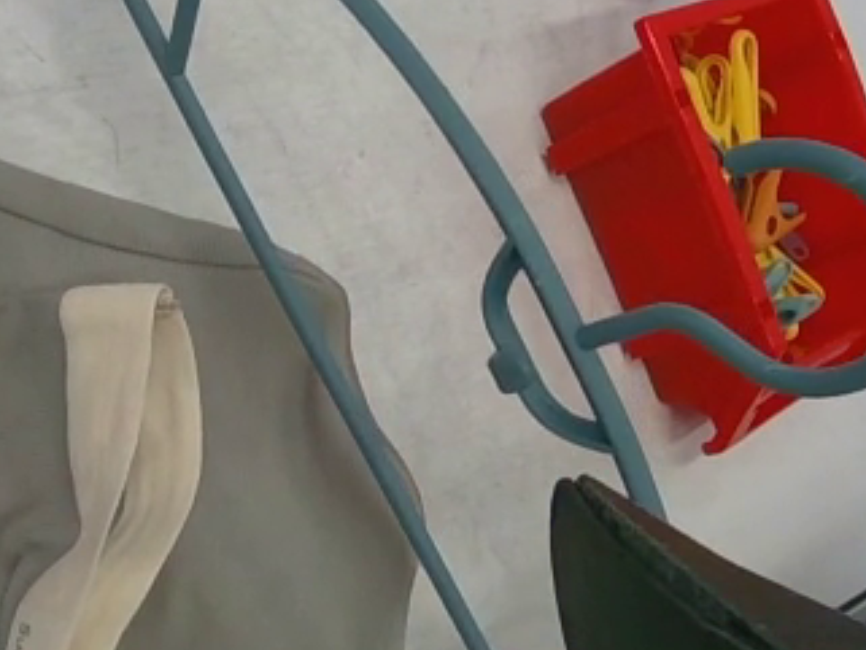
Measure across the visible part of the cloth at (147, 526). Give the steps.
Real size ≈ 13.6 cm
Opposite edges: (4, 641), (320, 388)
Size in the image = √((320 − 4)² + (641 − 388)²) = 405 px
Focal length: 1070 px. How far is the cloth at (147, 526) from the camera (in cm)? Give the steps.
Depth = focal length × real size / size in the image = 1070 × 13.6 / 405 = 35.9 cm
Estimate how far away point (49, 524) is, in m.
0.34
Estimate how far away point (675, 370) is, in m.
0.47
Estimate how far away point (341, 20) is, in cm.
43.7
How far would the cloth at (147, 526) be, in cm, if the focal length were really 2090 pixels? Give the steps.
Depth = focal length × real size / size in the image = 2090 × 13.6 / 405 = 70.2 cm
